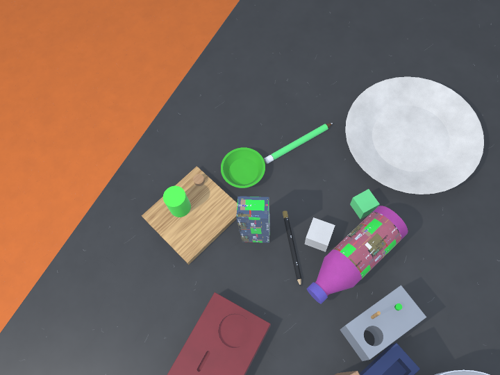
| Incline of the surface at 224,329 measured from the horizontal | 0° |
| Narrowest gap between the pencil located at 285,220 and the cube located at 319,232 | 0.016m |
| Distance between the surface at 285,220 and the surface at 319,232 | 0.064m |
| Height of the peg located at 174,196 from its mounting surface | 0.048m |
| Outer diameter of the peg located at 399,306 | 0.009m |
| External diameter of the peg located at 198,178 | 0.018m |
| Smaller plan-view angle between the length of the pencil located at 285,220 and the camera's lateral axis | 80° |
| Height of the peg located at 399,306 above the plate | 0.007m |
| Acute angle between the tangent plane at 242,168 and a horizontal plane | 0° |
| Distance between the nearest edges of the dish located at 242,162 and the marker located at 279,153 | 0.008m |
